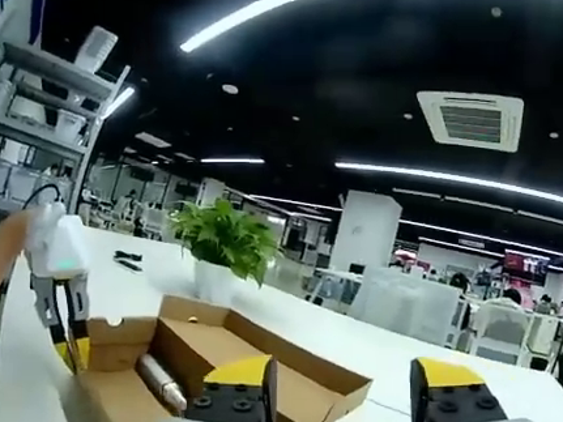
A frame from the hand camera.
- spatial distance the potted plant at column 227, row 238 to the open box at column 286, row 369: 0.51 m.
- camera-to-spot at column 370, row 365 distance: 0.59 m.
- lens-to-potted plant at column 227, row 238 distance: 0.83 m.
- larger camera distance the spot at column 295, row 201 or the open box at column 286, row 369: The spot at column 295, row 201.
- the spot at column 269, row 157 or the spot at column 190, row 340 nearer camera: The spot at column 190, row 340.
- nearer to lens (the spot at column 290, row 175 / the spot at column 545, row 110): The spot at column 545, row 110.
